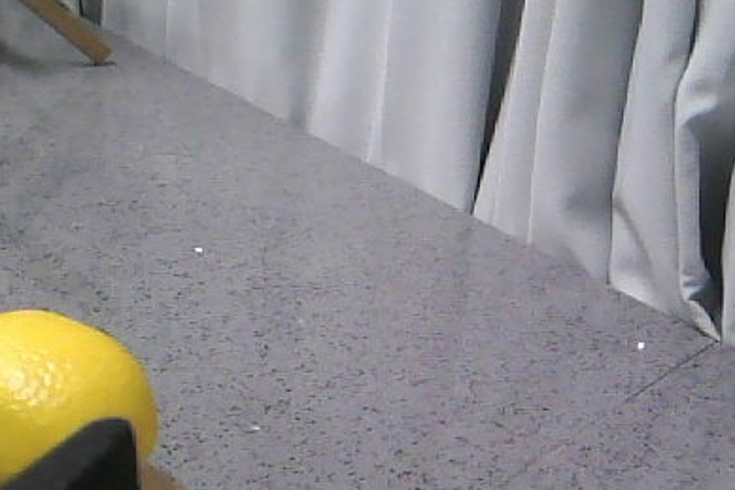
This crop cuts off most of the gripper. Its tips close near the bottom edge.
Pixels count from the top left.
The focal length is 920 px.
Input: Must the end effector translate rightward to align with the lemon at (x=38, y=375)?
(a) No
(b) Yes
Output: (a) No
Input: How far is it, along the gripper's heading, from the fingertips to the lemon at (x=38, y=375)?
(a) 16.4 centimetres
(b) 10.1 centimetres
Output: (a) 16.4 centimetres
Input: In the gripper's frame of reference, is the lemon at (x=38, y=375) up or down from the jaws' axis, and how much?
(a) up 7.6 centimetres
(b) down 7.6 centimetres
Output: (b) down 7.6 centimetres
